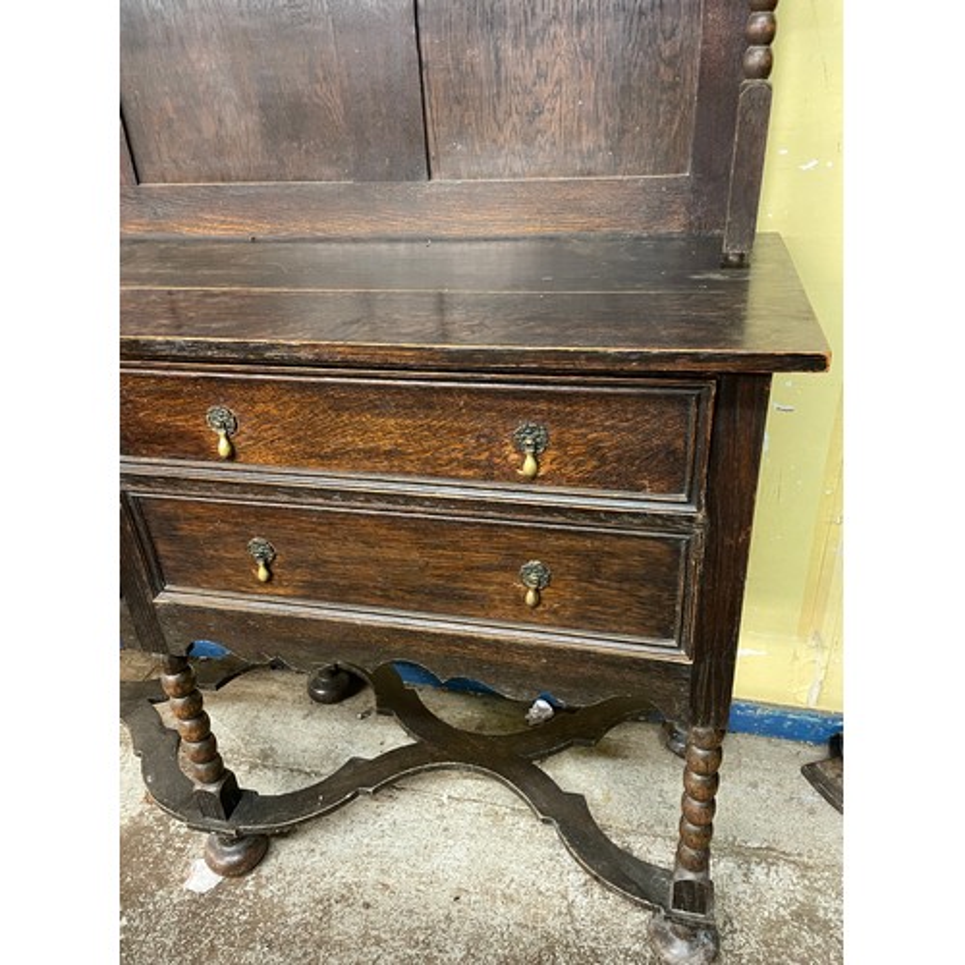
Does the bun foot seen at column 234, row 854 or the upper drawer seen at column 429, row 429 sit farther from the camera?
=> The bun foot.
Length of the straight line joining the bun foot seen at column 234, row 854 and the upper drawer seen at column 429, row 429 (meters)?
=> Roughly 0.893 m.
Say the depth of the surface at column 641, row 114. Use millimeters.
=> Roughly 1652 mm.
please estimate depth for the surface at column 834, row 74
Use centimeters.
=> Roughly 161.8 cm.
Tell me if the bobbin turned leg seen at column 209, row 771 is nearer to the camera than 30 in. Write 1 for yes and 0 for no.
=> 0
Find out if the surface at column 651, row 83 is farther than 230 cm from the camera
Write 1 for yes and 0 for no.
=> 0
